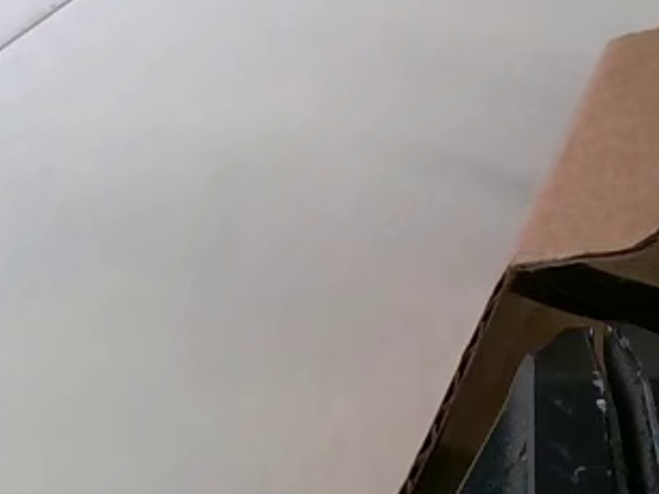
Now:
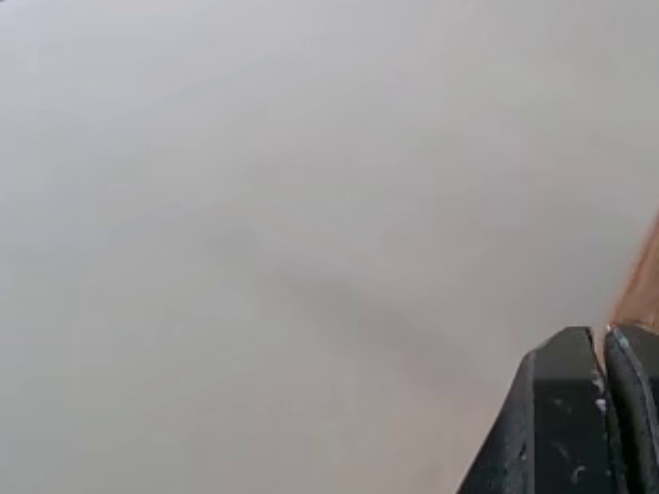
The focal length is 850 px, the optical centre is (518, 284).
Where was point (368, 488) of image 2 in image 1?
[374, 428]
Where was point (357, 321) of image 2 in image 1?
[343, 286]
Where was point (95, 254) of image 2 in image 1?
[106, 277]
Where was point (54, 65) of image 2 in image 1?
[35, 115]
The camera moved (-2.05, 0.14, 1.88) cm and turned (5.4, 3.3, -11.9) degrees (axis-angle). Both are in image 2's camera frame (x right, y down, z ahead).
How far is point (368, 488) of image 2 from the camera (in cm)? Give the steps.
In image 1: (374, 428)
Lens distortion: small
With the camera's turn undone = (374, 428) rotated by (-5.4, -3.3, 11.9) degrees = (284, 474)
Disparity in x = 284 - 368 = -84 px
Pixels from centre = 284 - 518 = -234 px
Depth = (focal length · move right - pixels from centre · move ahead) / disparity = (850 · (-2.05) - (-234) · 1.88) / (-84) = (-1742.5 - (-439.92)) / (-84) = -1302.58 / (-84) = 15.5 cm
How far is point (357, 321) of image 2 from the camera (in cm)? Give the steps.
In image 1: (343, 286)
Lens distortion: small
With the camera's turn undone = (343, 286) rotated by (-5.4, -3.3, 11.9) degrees = (286, 324)
Disparity in x = 286 - 357 = -71 px
Pixels from centre = 286 - 518 = -232 px
Depth = (focal length · move right - pixels from centre · move ahead) / disparity = (850 · (-2.05) - (-232) · 1.88) / (-71) = (-1742.5 - (-436.16)) / (-71) = -1306.34 / (-71) = 18.4 cm
